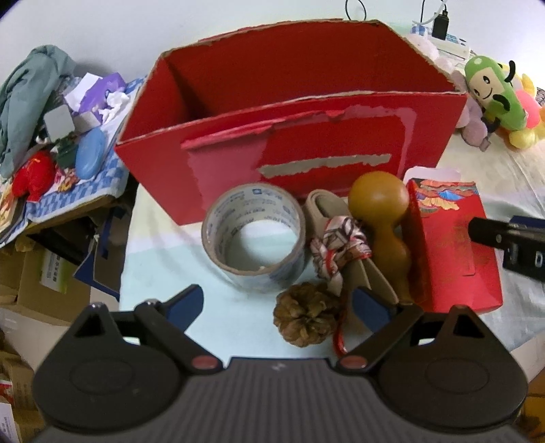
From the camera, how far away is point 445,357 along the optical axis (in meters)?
0.053

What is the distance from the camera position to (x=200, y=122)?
15.9 centimetres

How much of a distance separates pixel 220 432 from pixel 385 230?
0.215 metres

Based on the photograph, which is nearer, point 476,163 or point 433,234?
point 433,234

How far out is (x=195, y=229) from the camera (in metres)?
0.268

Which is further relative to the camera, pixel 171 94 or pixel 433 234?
pixel 171 94

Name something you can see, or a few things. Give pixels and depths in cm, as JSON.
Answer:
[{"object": "big red carton", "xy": [293, 136], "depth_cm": 18.2}, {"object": "knotted scarf", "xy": [341, 245], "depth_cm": 20.0}, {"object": "folded belt", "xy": [335, 218], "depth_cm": 21.1}, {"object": "pine cone", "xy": [306, 313], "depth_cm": 18.8}]

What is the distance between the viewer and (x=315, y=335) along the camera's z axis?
7.16 inches

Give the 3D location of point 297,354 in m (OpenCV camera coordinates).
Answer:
(0.014, 0.112, 0.201)

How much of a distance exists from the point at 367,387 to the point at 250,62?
355 millimetres

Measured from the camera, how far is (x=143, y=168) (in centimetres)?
18.7

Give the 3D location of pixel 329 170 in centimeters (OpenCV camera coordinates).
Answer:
(4.4, -5.0, 22.4)

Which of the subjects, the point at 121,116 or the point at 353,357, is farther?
the point at 121,116

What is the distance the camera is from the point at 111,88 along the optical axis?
17.62 inches

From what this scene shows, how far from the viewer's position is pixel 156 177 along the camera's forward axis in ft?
0.651

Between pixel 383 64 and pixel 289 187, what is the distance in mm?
234

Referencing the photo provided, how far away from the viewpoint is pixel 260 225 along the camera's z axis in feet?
0.857

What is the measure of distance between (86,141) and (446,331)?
0.558 m
